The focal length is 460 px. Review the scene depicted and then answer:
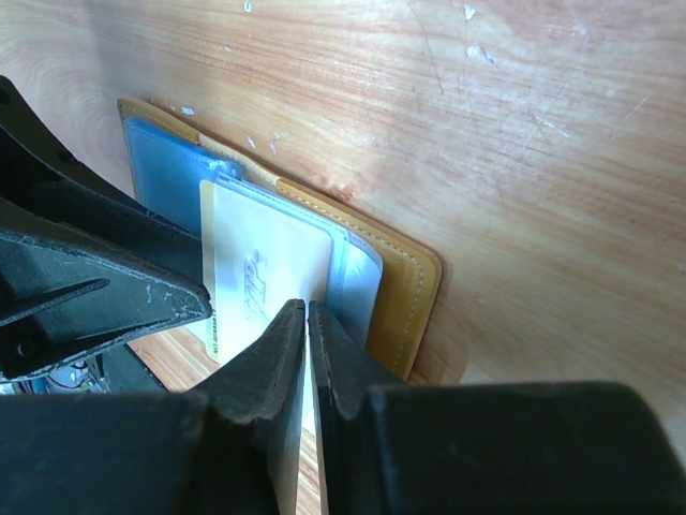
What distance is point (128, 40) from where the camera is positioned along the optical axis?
0.592 feet

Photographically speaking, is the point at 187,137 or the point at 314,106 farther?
the point at 187,137

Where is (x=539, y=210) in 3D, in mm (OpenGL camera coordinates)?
(40, 10, -96)

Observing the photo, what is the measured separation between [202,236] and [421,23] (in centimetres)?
10.7

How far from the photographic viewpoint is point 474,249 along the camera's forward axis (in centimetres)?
11.0

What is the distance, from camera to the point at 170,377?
0.987 ft

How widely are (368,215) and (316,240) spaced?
19mm

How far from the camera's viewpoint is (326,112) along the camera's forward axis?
0.407 feet

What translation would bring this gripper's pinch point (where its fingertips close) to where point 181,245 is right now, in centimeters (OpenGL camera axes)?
(-4.6, 2.2, -2.3)

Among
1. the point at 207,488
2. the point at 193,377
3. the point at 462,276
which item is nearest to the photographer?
the point at 207,488

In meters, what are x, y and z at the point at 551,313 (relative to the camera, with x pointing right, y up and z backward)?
(0.045, -0.012, -0.103)

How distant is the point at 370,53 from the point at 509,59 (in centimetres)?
3.3

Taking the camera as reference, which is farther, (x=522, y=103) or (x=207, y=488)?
(x=522, y=103)

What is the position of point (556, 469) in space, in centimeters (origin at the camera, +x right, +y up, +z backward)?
(1.4, -1.4, -3.1)

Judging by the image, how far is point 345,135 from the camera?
0.123 meters

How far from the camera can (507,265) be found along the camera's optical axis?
105 millimetres

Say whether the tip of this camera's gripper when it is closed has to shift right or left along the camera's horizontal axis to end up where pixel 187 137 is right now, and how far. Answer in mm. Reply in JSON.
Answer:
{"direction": "left", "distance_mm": 44}

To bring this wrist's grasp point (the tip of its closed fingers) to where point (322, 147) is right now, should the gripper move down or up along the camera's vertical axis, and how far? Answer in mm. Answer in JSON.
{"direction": "up", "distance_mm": 48}

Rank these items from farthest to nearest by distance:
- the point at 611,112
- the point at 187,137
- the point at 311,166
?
the point at 187,137 > the point at 311,166 > the point at 611,112

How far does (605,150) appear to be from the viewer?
3.31 inches

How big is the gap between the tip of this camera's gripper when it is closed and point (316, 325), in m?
0.029

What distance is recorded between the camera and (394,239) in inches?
4.83

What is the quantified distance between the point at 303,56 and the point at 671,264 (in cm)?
9.6

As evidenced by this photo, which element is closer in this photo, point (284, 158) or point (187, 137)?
point (284, 158)

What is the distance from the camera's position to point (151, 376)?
0.329 meters

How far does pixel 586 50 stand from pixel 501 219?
3.5cm
